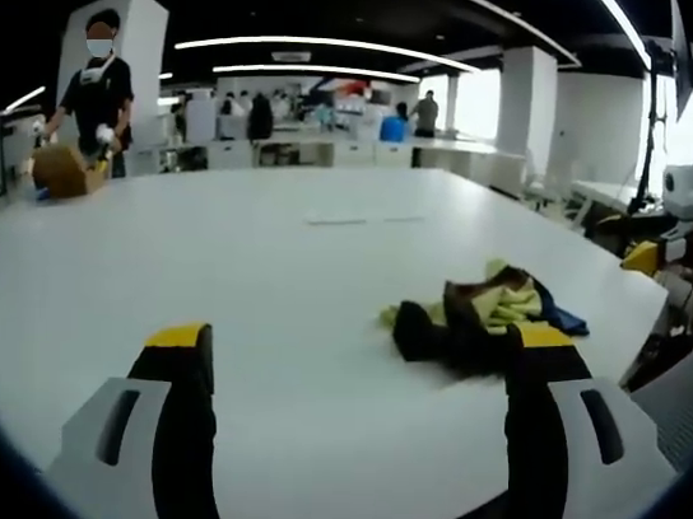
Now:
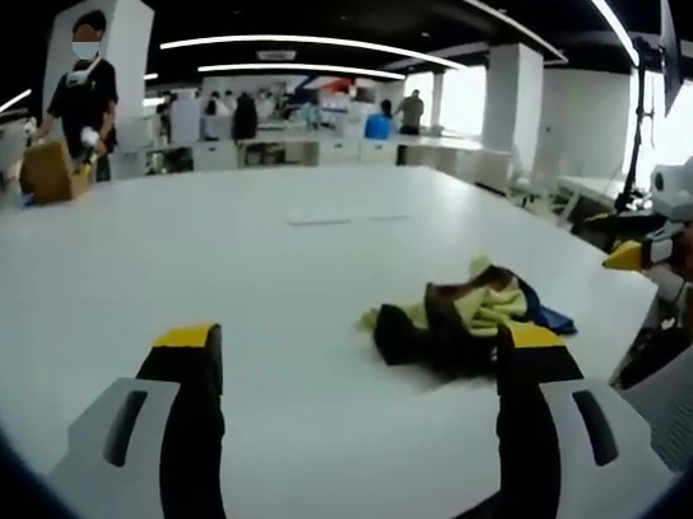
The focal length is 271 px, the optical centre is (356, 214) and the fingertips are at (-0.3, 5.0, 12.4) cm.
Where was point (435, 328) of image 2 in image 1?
[452, 326]
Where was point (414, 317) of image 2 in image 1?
[433, 314]
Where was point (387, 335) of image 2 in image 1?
[407, 332]
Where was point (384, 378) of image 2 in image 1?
[400, 375]
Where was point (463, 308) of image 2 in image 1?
[480, 306]
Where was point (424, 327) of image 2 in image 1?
[443, 324]
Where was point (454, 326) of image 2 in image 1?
[472, 324]
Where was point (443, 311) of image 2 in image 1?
[461, 309]
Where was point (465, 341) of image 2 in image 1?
[482, 339]
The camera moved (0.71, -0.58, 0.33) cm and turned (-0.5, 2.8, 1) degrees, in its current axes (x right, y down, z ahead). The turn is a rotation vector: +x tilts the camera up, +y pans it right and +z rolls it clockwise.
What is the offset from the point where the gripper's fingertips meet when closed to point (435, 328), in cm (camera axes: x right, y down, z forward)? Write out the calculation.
In image 1: (452, 326)
Lens distortion: too large to triangulate
Depth by eye ≈ 25.8 cm
Right of the camera ≈ 8.2 cm
Down from the camera ≈ 12.0 cm
From the fingertips = (right, down, depth) − fingertips = (8.2, 12.0, 25.8) − (-0.3, 5.0, 12.4) = (8.5, 7.0, 13.4) cm
If I closed now, would that point be between the fingertips? no
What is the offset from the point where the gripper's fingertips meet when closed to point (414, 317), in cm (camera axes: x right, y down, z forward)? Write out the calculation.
In image 1: (433, 314)
Lens distortion: small
Corrected for the turn = (433, 314) rotated by (0.5, -2.8, -1) degrees = (420, 309)
Shift in y = 309 − 317 = -8 px, too small to triangulate
Depth by eye ≈ 28.7 cm
Right of the camera ≈ 6.5 cm
Down from the camera ≈ 11.7 cm
From the fingertips = (right, down, depth) − fingertips = (6.5, 11.7, 28.7) − (-0.3, 5.0, 12.4) = (6.8, 6.7, 16.3) cm
If I closed now, would that point be between the fingertips? no
